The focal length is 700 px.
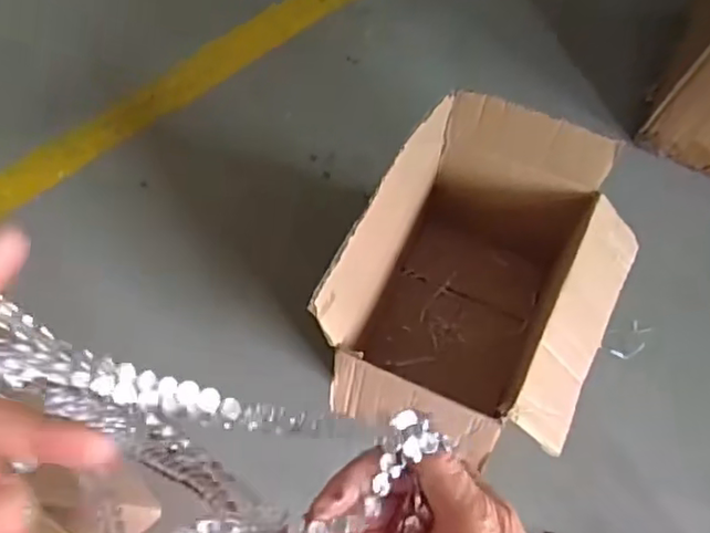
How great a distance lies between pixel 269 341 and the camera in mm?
1386

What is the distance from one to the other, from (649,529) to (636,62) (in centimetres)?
104.6

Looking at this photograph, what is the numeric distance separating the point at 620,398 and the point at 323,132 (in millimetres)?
836

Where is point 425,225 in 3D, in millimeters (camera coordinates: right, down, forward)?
(137, -81, 1364)

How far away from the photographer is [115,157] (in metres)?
1.47

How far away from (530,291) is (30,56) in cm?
136.8

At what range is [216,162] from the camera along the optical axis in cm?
143.0

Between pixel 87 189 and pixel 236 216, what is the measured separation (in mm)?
321

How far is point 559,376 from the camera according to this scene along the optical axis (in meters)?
1.05

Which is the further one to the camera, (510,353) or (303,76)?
(303,76)

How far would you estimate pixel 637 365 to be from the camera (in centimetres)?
131.6

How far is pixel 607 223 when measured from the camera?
1.15 m

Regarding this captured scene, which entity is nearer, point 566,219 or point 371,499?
point 371,499

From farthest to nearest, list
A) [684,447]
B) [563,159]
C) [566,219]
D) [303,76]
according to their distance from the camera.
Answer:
[303,76]
[684,447]
[566,219]
[563,159]

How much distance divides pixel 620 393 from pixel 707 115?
0.57m

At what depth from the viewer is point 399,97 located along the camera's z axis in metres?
1.71

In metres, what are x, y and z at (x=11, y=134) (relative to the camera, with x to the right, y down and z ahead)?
(-0.729, -0.280, 1.480)

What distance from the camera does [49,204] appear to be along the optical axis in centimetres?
143.3

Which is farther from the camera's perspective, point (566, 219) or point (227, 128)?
point (227, 128)

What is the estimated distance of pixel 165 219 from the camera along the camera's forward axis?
143.6cm

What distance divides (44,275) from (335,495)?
1.24m

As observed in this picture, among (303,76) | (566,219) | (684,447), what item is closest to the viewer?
(566,219)

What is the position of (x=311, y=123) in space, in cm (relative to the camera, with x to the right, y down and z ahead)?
(-9.7, -31.9, 155.4)
